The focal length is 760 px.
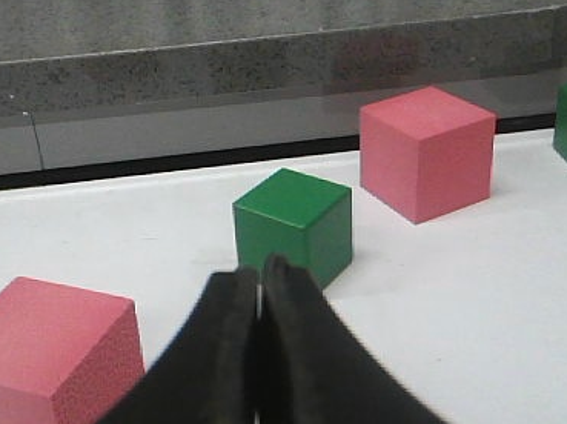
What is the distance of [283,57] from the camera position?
51.1cm

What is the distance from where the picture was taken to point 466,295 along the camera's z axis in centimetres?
41.2

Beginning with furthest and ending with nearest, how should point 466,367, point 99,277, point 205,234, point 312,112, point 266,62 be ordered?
1. point 312,112
2. point 266,62
3. point 205,234
4. point 99,277
5. point 466,367

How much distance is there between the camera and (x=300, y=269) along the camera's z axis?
0.112 meters

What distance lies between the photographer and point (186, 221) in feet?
1.603

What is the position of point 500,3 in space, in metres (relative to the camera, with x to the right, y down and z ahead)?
(0.155, -0.149, 0.539)

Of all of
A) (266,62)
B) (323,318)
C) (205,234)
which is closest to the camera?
(323,318)

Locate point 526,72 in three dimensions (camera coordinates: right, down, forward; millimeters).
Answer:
(176, -101, 550)

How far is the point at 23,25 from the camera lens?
0.556 m

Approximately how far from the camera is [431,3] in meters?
0.548

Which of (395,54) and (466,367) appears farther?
(395,54)

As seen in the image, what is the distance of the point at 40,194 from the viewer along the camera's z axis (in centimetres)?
52.9

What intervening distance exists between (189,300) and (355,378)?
34.6 centimetres

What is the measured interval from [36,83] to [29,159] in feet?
0.213

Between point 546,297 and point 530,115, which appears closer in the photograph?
point 546,297

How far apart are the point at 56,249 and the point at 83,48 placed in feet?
0.452

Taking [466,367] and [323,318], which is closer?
[323,318]

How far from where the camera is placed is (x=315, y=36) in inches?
19.94

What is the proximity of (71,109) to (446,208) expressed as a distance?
259mm

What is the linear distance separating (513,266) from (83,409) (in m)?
0.248

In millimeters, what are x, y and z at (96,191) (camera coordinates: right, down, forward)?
(-132, -15, 529)

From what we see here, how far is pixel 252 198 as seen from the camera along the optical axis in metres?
0.418

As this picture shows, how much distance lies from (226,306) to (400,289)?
0.330m
